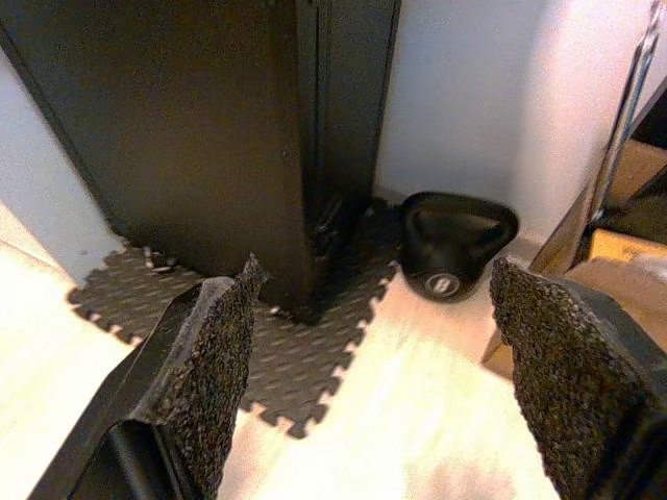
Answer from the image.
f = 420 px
Q: Out of pixel x=336, y=323 and pixel x=584, y=455, which one is the farther away?
A: pixel x=336, y=323
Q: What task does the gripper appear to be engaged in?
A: Possibly approaching a kettlebell
Q: What's the distance to pixel x=189, y=478 from the camera position?
A: roughly 0.066 metres
Q: Range to the black kettlebell near x=454, y=243?
A: roughly 0.813 metres
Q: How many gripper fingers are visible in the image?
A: Two gripper fingers are visible.
Q: Note to self: check how much farther pixel x=485, y=240 is from the camera than pixel x=313, y=98.
A: roughly 0.330 metres
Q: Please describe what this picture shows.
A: Two dark, rough-textured gripper fingers extend over a pale floor toward a room corner, where a black kettlebell sits beside a tall black cabinet standing on dark interlocking mats, with a cardboard-coloured object and a metal rod at the right.
